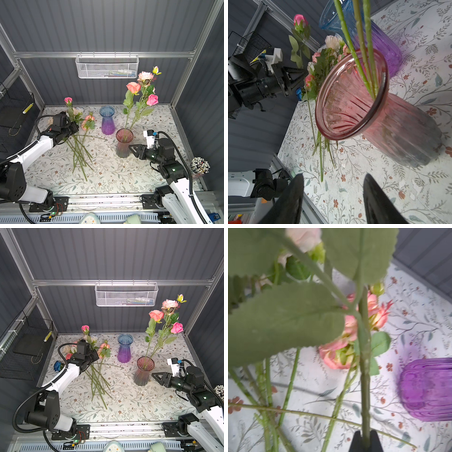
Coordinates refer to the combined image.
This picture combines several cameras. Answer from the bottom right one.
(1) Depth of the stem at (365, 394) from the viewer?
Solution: ~0.077 m
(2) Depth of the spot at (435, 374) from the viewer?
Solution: ~0.222 m
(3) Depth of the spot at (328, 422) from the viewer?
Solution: ~0.228 m
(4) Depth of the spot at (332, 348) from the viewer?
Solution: ~0.216 m
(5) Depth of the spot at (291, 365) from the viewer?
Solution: ~0.232 m
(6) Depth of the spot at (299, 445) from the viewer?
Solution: ~0.208 m
